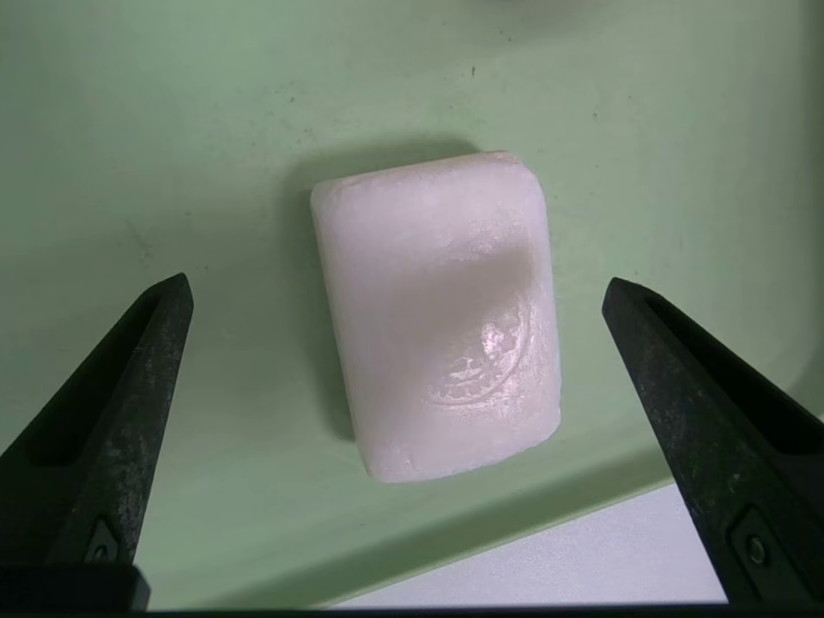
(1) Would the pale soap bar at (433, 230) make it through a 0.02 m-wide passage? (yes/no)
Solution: no
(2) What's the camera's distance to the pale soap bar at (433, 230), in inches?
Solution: approximately 5.5 in
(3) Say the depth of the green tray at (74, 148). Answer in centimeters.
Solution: approximately 14.7 cm
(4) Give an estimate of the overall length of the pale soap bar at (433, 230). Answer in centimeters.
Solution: approximately 8.5 cm
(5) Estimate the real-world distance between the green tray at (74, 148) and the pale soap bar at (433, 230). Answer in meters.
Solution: approximately 0.098 m
